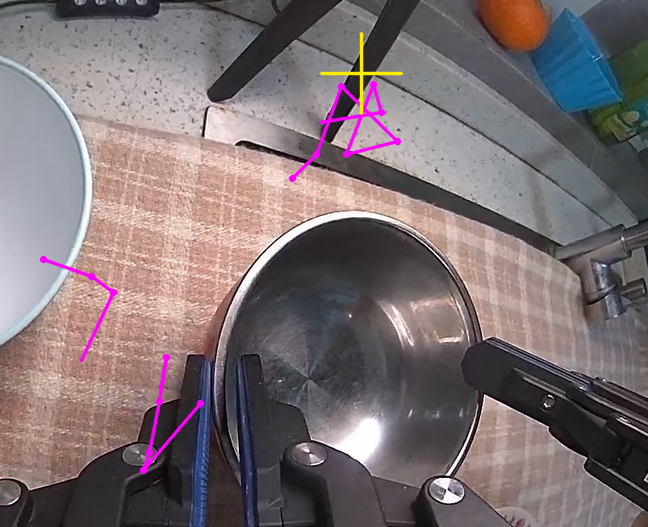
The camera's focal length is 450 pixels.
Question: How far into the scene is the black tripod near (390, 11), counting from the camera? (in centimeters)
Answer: 21.5 centimeters.

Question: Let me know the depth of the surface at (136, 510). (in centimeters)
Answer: 6.4 centimeters.

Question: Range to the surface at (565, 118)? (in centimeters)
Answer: 43.5 centimeters.

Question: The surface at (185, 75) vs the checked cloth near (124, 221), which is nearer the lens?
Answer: The checked cloth near (124, 221).

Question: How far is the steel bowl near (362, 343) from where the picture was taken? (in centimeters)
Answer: 17.2 centimeters.

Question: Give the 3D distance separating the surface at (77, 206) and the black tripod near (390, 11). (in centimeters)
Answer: 19.2 centimeters.

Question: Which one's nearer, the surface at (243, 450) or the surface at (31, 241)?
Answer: The surface at (243, 450).

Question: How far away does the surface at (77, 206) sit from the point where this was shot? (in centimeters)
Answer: 11.7 centimeters.

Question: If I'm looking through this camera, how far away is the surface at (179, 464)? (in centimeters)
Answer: 7.3 centimeters.

